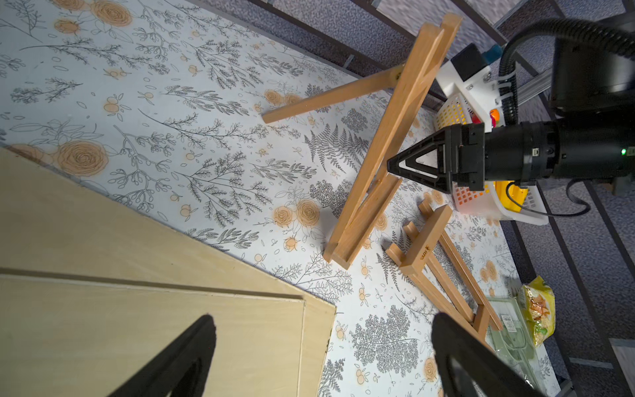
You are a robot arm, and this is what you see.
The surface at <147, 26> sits 31 cm from the camera.
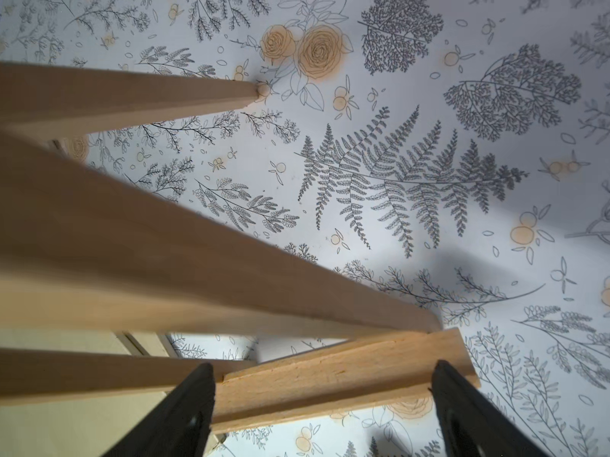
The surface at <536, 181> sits 16 cm from the camera.
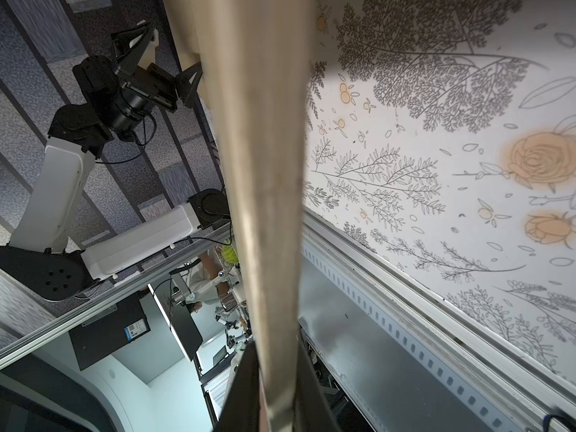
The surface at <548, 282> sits 16 cm from the camera.
